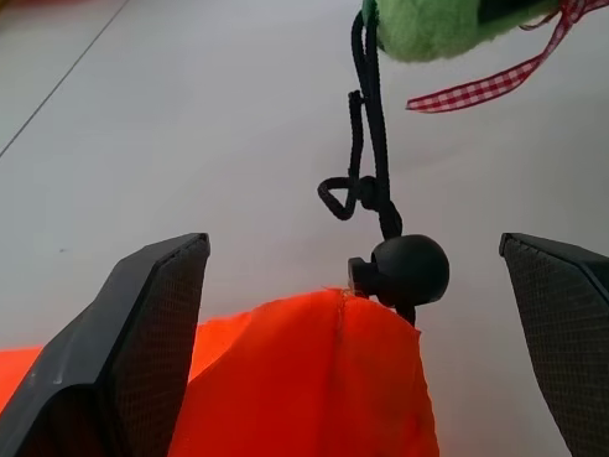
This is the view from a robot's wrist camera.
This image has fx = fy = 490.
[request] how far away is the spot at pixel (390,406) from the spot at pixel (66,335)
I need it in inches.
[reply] 2.3 in
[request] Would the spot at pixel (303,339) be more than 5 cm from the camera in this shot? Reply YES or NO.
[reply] YES
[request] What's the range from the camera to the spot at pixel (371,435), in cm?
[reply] 9.2 cm
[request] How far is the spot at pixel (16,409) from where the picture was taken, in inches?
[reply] 2.3 in
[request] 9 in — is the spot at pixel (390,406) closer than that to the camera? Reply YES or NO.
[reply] YES
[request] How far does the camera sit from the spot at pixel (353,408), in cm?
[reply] 9.2 cm
